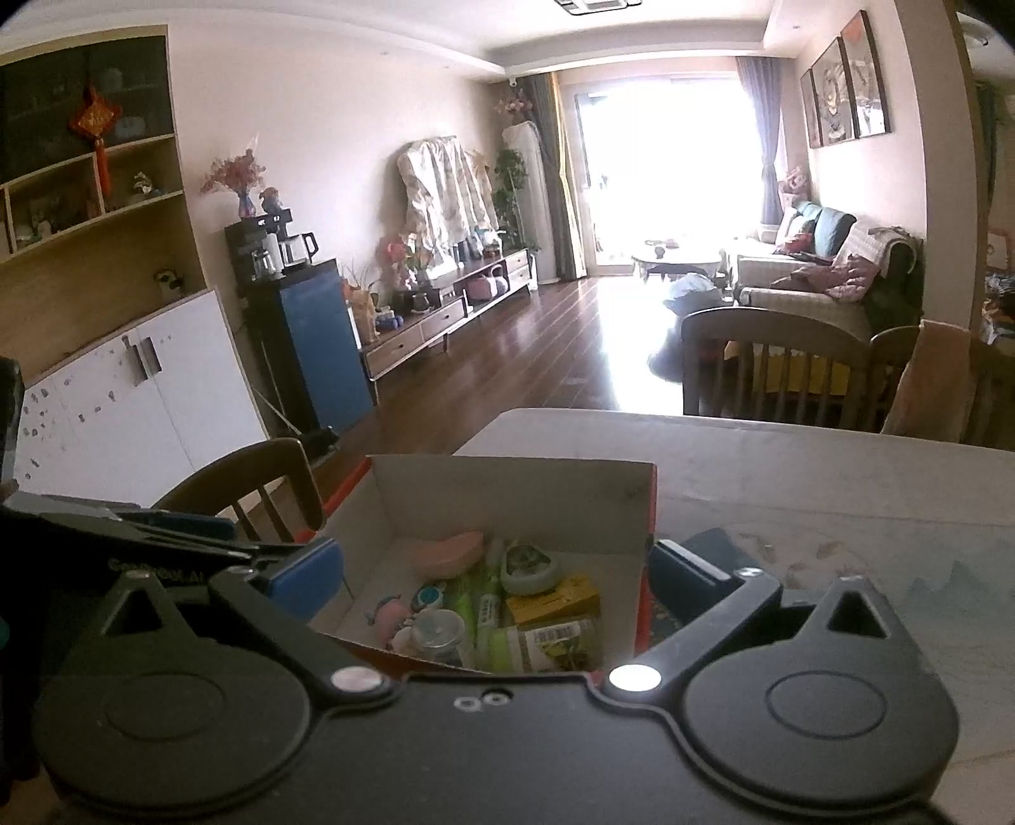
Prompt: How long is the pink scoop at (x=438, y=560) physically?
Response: 6.6 cm.

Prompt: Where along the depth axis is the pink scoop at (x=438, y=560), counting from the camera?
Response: 42.0 cm.

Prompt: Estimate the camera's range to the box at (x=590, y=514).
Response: 41.9 cm.

